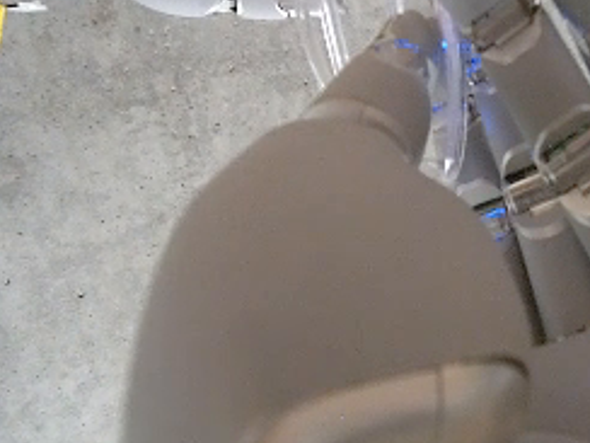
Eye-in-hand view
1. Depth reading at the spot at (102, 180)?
~84.2 cm
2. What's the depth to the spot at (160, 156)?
~84.5 cm
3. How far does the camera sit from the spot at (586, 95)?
~8.9 cm
